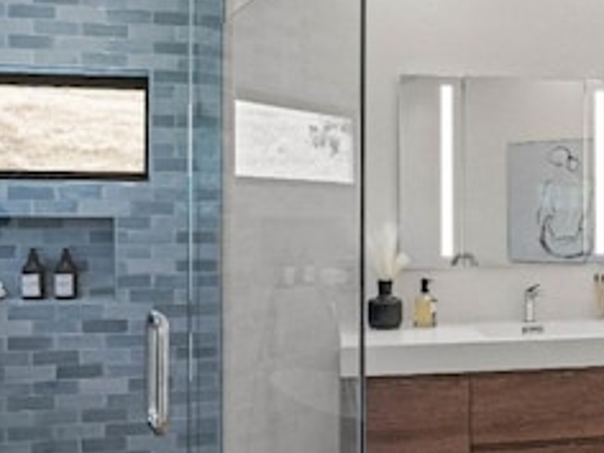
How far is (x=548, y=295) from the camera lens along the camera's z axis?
11.5 feet

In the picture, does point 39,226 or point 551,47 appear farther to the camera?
point 551,47

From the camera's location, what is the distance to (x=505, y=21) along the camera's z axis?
11.5 feet

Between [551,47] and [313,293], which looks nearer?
[313,293]

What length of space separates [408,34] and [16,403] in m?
1.97

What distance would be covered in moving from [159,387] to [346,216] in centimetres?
79

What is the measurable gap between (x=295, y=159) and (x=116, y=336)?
2.41 ft

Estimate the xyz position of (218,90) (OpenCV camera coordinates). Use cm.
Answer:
(-23, -40, 260)

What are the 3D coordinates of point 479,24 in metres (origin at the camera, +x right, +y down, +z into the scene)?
(0.74, -0.84, 3.50)

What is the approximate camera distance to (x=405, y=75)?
3.48 meters

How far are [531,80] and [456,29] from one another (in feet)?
1.24

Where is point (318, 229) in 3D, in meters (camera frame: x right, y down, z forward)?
(0.05, 0.01, 2.29)

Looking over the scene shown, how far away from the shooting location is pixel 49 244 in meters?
2.51

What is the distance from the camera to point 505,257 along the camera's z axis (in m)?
3.50

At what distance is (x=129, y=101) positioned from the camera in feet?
8.45

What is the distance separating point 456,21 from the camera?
11.5 ft

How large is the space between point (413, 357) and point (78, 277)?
3.83 ft

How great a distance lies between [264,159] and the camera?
2473 mm

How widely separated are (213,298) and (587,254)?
1.66m

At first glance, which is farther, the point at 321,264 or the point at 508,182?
the point at 508,182

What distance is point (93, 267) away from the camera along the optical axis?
2578 mm
